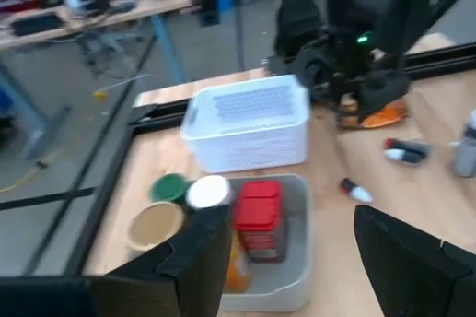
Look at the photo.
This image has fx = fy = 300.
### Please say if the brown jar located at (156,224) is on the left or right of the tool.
left

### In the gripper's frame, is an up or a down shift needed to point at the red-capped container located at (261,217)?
down

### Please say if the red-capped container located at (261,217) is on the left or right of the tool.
left

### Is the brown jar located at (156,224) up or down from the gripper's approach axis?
down

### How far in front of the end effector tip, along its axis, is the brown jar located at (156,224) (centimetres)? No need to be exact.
16 cm

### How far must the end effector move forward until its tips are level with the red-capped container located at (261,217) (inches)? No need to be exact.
7 in

